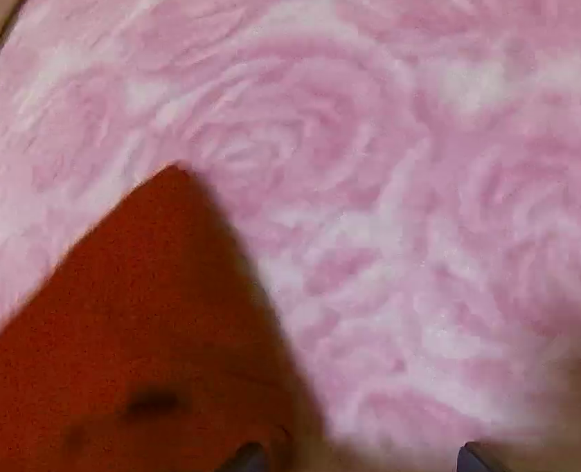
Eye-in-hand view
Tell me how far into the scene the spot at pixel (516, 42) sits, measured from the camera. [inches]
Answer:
about 6.8 in
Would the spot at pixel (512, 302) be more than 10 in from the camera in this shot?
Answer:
no
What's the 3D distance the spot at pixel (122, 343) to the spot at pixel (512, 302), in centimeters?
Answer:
about 15.3 cm
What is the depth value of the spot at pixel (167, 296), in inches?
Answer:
about 7.9 in
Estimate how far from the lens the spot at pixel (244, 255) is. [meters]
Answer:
about 0.195 m
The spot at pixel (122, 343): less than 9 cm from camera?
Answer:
no
